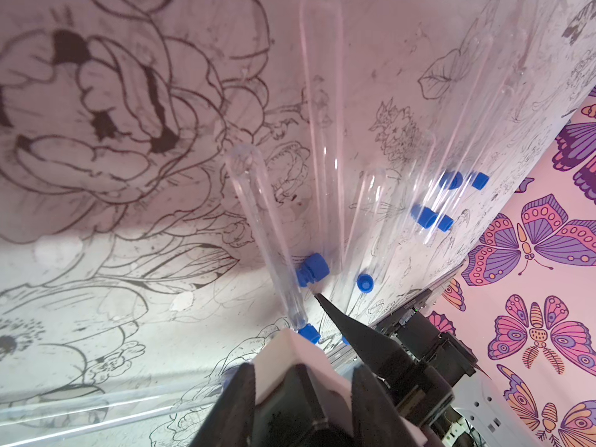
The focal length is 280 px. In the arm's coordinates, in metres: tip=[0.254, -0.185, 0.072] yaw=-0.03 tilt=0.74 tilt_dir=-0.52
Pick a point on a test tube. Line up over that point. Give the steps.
Test tube: at (247, 170)
Spot straight below the gripper: (296, 367)
Error right in the image ≈ 0.020 m (measured in the arm's xy plane; from this camera angle, the point appears left of the landing spot)
Error up in the image ≈ 0.040 m
Image right, in the arm's axes = (cos(yaw), sin(yaw)) = (cos(-0.03), sin(-0.03)) = (1.000, -0.030)
Image up, in the arm's axes = (-sin(yaw), cos(yaw)) = (0.030, 1.000)
Move = error right × image right + error up × image up = 0.020 × (1.000, -0.030) + 0.040 × (0.030, 1.000) = (0.021, 0.039) m
Target = tip + move = (0.254, -0.185) + (0.021, 0.039) = (0.275, -0.146) m
Length of the move = √(0.021² + 0.039²) = 0.044 m
Lined up to begin with (within 0.02 m)? 0.044 ≥ 0.02, so no
